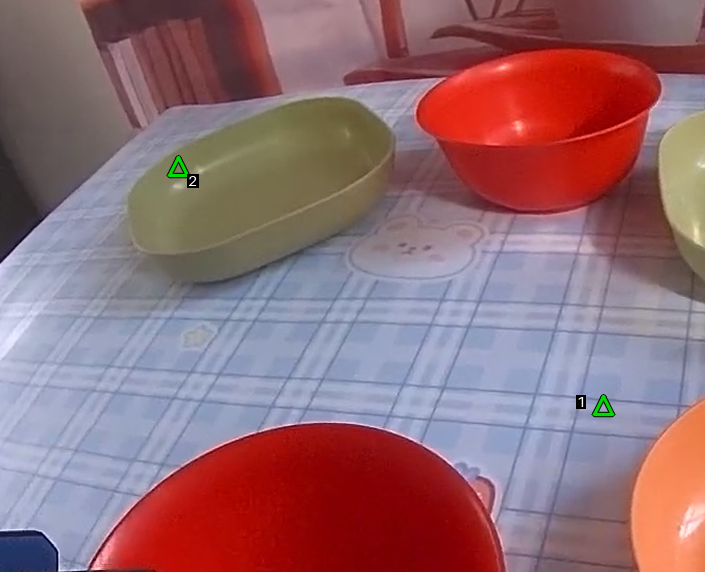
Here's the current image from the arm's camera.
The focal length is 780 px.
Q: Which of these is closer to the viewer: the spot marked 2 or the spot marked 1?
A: the spot marked 1
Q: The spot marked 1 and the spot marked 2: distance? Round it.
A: 32 cm
